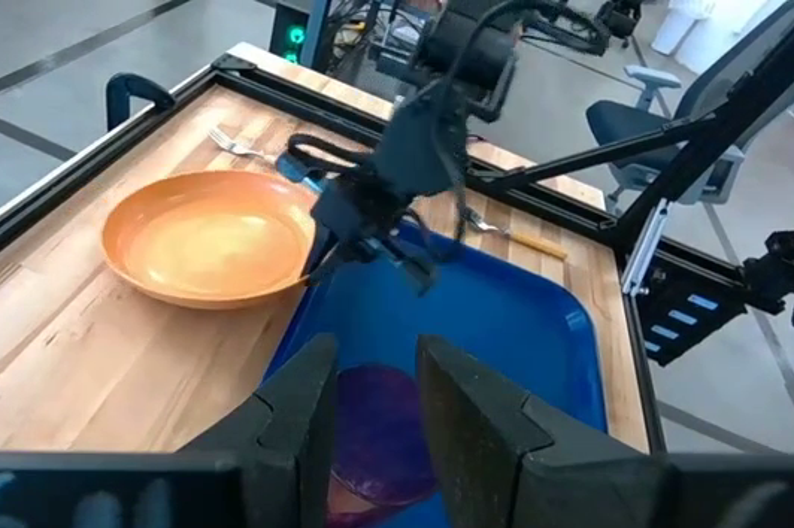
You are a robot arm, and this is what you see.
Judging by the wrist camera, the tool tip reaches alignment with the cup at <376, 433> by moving down.
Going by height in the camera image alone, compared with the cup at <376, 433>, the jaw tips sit higher.
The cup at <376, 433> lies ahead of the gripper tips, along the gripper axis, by 5in.
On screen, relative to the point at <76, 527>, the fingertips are higher.
